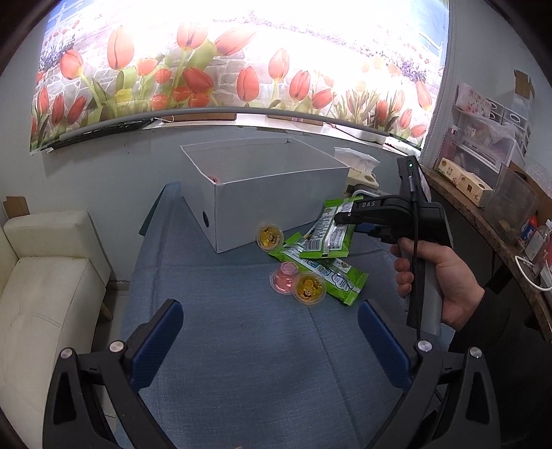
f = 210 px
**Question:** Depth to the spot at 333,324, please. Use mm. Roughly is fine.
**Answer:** approx. 261 millimetres

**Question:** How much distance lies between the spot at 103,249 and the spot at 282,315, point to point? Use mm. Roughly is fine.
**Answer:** approx. 834 millimetres

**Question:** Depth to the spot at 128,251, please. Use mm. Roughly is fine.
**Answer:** approx. 717 millimetres

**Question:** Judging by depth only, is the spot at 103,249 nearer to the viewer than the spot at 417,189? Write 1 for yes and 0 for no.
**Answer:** 0

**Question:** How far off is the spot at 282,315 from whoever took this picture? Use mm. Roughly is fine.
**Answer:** approx. 263 millimetres

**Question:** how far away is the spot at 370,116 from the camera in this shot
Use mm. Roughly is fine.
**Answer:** approx. 586 millimetres

